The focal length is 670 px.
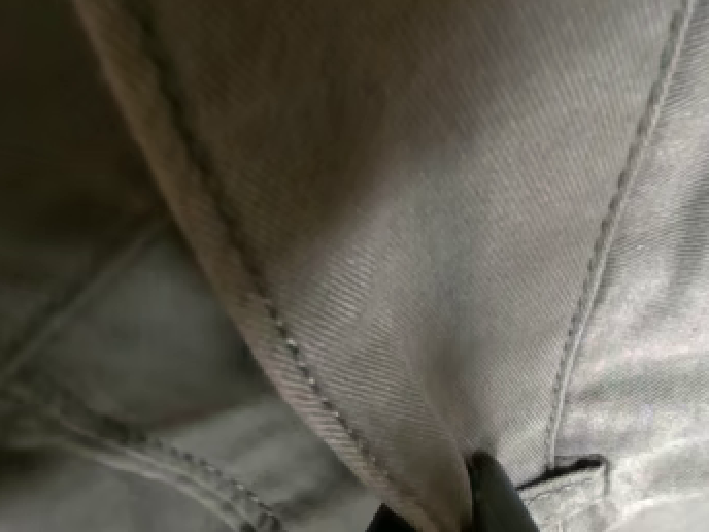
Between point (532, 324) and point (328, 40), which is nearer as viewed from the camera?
point (328, 40)

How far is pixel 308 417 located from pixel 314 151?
0.038 meters

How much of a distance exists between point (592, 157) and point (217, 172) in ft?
0.182

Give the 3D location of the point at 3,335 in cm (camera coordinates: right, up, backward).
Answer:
(-4.4, -0.9, -9.3)

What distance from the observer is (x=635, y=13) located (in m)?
0.090

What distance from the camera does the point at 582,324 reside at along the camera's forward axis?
4.43 inches

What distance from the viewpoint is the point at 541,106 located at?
9.4 cm

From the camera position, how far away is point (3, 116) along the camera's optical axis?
83 millimetres

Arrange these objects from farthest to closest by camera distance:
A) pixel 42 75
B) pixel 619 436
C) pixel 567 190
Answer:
pixel 619 436 > pixel 567 190 > pixel 42 75

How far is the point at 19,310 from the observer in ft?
0.302

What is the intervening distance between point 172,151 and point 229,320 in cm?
2.5

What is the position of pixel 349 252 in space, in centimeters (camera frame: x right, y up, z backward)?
(0.0, 0.2, -9.4)

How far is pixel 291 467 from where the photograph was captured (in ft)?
0.355

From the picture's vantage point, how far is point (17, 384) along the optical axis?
0.096 metres

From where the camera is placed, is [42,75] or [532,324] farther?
[532,324]

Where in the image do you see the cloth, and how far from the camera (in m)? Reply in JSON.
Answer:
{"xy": [413, 186], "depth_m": 0.094}

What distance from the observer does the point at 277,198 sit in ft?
0.296
